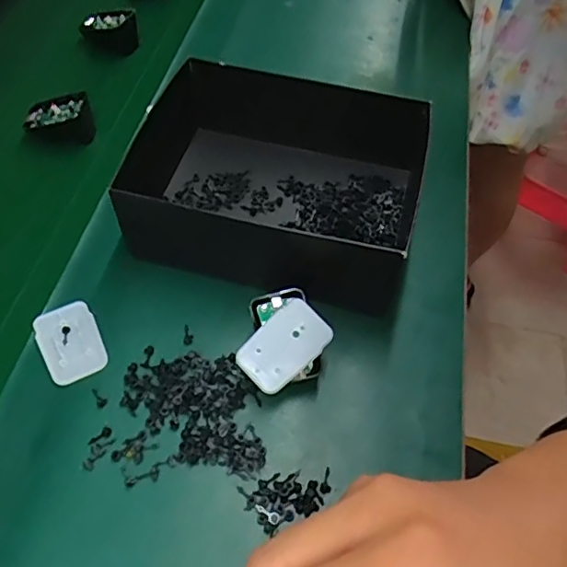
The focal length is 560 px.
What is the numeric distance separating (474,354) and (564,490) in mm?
1054

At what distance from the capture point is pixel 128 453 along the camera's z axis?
15.64 inches

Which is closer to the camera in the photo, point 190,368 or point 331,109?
point 190,368

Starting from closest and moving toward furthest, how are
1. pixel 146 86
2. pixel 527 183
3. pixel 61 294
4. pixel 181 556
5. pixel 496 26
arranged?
pixel 181 556
pixel 61 294
pixel 146 86
pixel 496 26
pixel 527 183

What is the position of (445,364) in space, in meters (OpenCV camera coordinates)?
(0.132, 0.066, 0.453)

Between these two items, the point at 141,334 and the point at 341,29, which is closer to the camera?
the point at 141,334

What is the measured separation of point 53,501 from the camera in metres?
0.374

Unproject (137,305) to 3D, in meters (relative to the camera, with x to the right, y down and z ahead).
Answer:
(-0.123, 0.018, 0.470)

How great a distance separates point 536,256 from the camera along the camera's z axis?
1.466m

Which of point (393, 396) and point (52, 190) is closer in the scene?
point (393, 396)

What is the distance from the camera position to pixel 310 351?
1.361 feet

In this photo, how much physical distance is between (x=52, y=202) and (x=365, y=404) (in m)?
0.348

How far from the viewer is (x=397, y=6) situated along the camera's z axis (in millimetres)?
774

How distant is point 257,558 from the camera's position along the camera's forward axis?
19.5cm

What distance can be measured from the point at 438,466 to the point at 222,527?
158 millimetres

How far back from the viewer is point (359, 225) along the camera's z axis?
50.1 cm

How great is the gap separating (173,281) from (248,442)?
0.157m

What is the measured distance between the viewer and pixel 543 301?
136.6 centimetres

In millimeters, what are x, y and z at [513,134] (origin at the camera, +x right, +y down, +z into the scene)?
(305, -198, 744)

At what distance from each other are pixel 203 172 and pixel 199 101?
0.248 feet

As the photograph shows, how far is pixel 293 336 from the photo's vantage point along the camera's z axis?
16.44 inches

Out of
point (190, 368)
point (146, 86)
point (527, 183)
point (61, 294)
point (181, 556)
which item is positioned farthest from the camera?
point (527, 183)

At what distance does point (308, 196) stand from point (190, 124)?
0.153 metres
